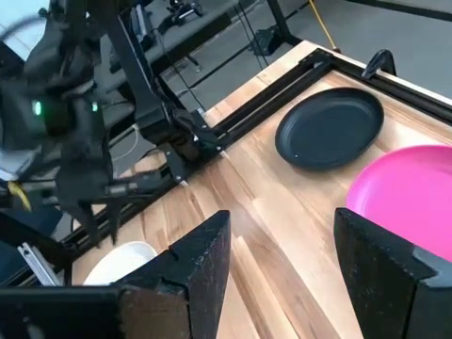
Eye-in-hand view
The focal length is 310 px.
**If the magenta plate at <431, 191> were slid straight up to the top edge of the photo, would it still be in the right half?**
Yes

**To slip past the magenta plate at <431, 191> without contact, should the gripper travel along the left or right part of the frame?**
Left

